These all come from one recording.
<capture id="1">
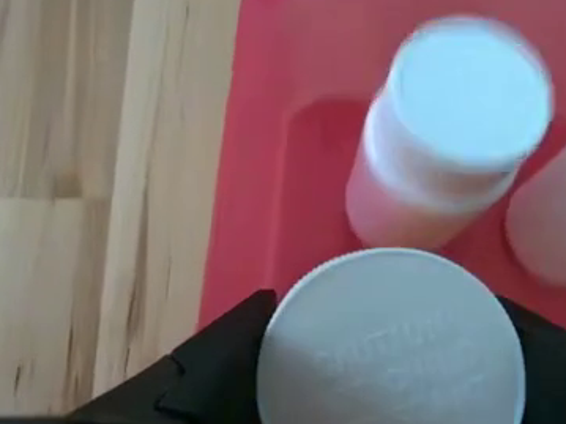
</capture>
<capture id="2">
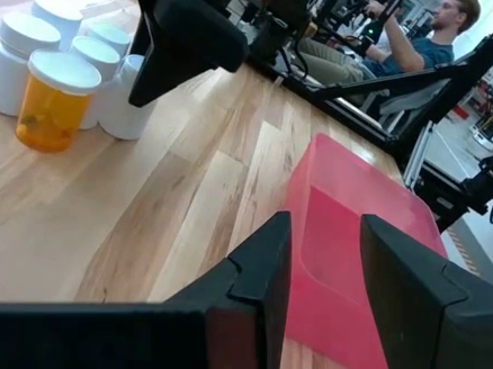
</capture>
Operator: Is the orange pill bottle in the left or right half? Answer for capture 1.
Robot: right
